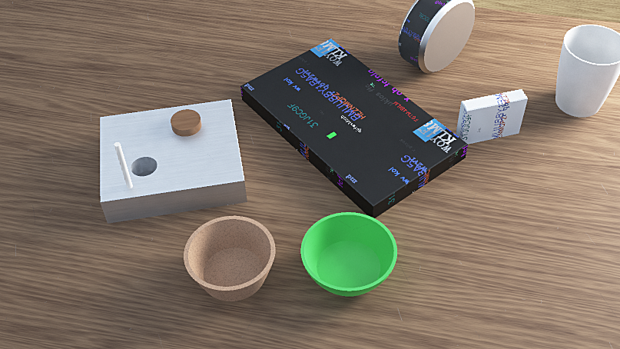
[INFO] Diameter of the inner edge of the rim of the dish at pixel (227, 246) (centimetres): 6.6 cm
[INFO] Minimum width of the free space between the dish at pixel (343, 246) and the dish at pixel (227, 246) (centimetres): 2.1 cm
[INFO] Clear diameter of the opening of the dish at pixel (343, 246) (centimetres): 7.2 cm
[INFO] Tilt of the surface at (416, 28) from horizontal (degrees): 58 degrees
